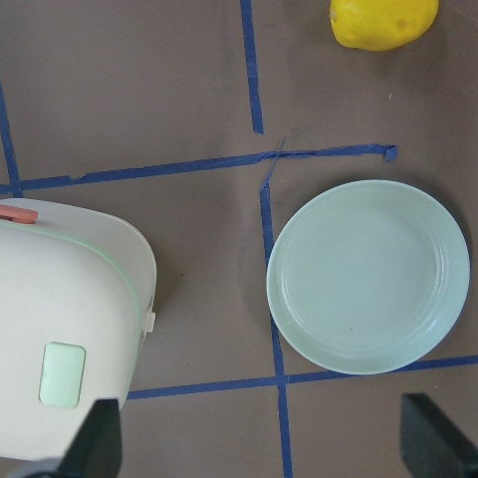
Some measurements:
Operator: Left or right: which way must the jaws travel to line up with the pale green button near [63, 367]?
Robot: Left.
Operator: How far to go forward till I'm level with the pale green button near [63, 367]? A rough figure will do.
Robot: 5 in.
